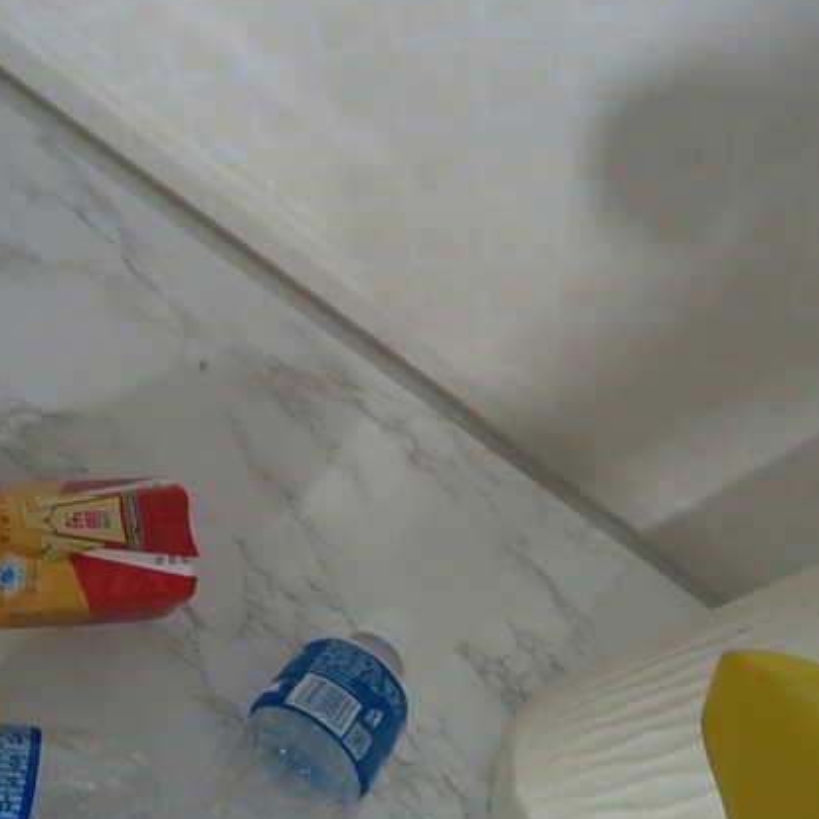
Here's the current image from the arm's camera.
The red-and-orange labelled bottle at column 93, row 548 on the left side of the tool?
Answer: yes
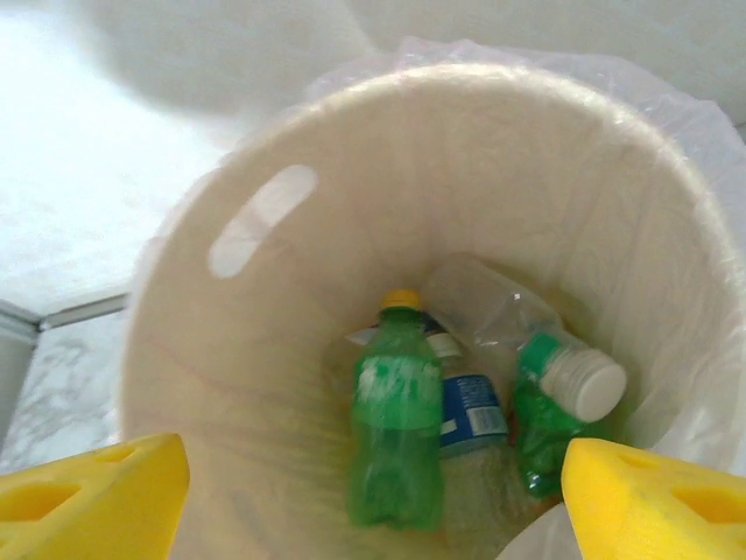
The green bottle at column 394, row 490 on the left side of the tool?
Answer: no
